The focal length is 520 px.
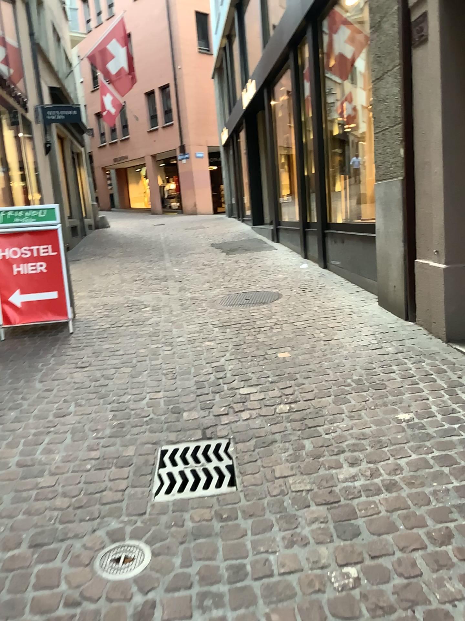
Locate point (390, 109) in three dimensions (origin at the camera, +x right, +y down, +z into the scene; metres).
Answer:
(1.27, -1.56, 4.16)

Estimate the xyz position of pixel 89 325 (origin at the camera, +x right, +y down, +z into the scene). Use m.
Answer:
(-1.36, 0.20, 4.96)

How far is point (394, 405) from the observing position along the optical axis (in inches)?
110

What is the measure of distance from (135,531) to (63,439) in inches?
38.4

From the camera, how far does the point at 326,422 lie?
270cm

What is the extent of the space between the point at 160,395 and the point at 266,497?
51.3 inches

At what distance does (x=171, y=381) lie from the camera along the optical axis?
349cm

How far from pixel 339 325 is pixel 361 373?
3.44 feet

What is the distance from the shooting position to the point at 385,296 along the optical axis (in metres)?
4.60

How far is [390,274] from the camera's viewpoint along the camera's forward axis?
14.5 ft

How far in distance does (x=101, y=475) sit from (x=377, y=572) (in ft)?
4.31

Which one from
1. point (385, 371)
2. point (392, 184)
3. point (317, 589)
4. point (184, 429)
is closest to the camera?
point (317, 589)

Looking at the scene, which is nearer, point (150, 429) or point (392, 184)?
point (150, 429)

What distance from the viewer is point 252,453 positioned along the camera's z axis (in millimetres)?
2506

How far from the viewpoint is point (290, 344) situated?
3.94 m

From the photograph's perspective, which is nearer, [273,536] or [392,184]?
[273,536]

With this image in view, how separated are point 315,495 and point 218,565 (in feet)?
1.71

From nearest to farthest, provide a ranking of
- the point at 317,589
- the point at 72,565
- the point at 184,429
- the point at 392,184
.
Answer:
the point at 317,589
the point at 72,565
the point at 184,429
the point at 392,184

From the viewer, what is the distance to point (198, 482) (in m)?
2.31

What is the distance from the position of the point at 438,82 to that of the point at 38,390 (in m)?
3.32

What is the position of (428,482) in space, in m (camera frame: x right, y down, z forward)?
(0.79, 0.72, 2.08)

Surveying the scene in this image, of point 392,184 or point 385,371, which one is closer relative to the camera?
point 385,371

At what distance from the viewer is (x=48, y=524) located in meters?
2.07
